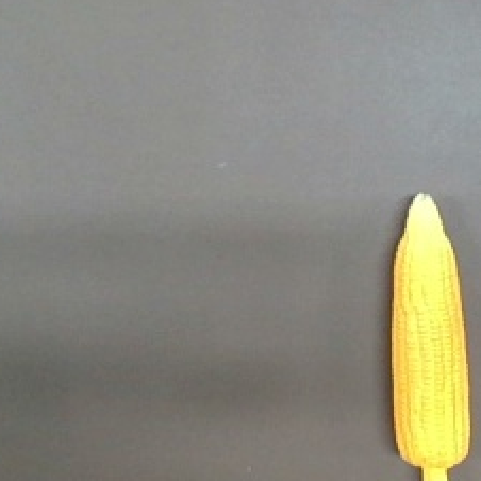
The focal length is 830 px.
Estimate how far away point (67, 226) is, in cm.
56.2
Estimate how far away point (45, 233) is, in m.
0.56
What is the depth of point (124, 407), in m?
0.58
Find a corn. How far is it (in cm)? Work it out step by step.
Pixel: (430, 369)
Endpoints: (393, 350), (465, 347)
Size in the image = √((465 - 393)² + (350 - 347)²) = 72 px
True size ≈ 4.7 cm
Distance = focal length · true size / size in the image = 830 · 4.7 / 72 = 54.2 cm
